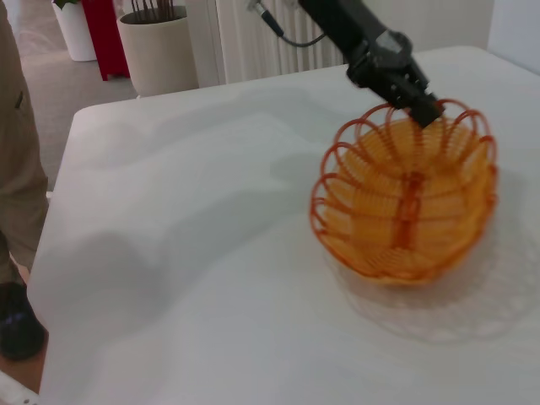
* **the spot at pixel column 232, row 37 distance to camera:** 188.5 centimetres
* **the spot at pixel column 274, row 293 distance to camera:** 36.2 centimetres
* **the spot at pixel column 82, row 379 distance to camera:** 31.4 centimetres
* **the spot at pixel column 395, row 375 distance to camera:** 29.7 centimetres
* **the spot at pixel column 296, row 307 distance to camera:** 34.8 centimetres
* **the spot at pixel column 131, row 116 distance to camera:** 67.1 centimetres
